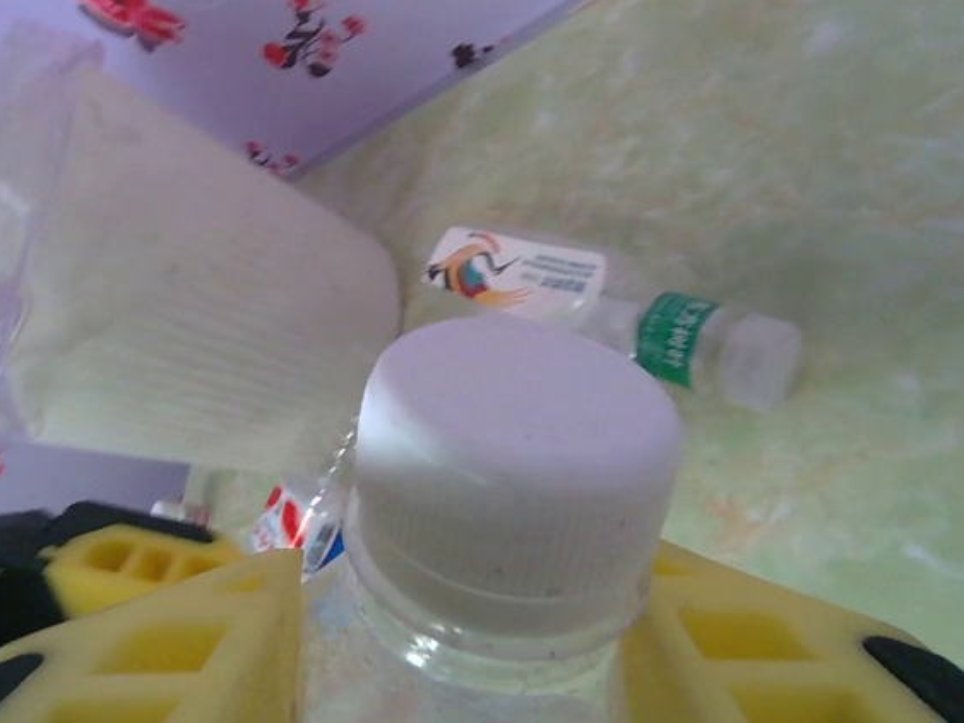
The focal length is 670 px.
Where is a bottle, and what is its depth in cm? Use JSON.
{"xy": [521, 449], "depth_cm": 6.4}
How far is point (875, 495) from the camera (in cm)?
25.3
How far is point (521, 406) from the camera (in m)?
0.07
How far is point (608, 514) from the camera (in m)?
0.06
